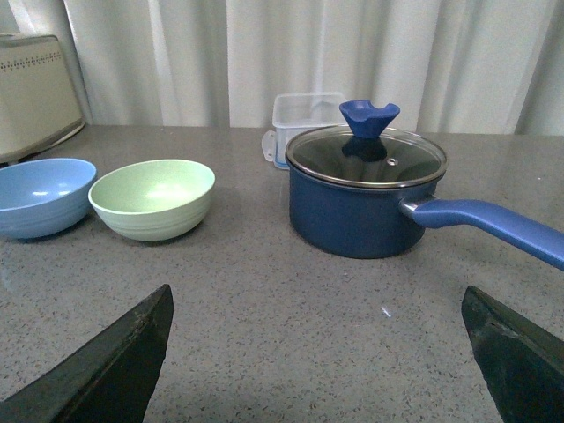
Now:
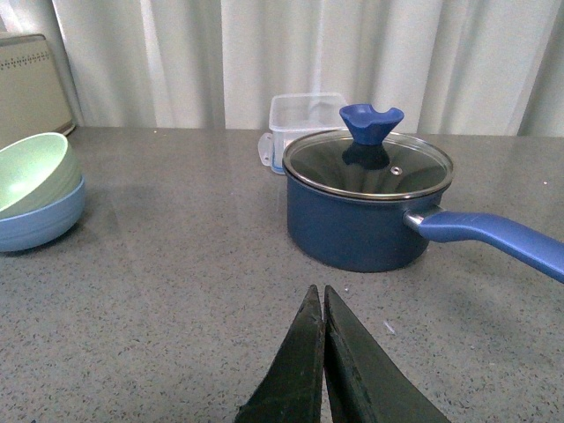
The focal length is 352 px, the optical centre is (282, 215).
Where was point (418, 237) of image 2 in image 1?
[412, 224]
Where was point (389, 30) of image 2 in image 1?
[388, 31]
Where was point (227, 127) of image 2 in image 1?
[232, 125]
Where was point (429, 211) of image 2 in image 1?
[423, 199]
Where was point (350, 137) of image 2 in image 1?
[350, 133]
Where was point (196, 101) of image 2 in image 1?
[202, 100]
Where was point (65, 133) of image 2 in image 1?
[75, 131]
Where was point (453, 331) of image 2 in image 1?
[445, 311]
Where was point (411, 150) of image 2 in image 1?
[407, 144]
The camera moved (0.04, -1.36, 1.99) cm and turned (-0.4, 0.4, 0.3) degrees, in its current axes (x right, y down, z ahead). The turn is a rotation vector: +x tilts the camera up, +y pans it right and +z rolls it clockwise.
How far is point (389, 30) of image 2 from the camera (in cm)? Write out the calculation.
Same point in image 1: (388, 31)
Lens distortion: small
With the camera's turn undone = (388, 31) rotated by (0.4, -0.4, -0.3) degrees = (385, 28)
Disparity in x = 385 − 389 = -4 px, too small to triangulate
Depth ≈ 61.5 cm
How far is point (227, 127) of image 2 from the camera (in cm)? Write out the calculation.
Same point in image 1: (232, 125)
Lens distortion: small
With the camera's turn undone = (232, 125) rotated by (0.4, -0.4, -0.3) degrees = (229, 123)
Disparity in y = 123 − 127 = -4 px, too small to triangulate
Depth ≈ 73.3 cm
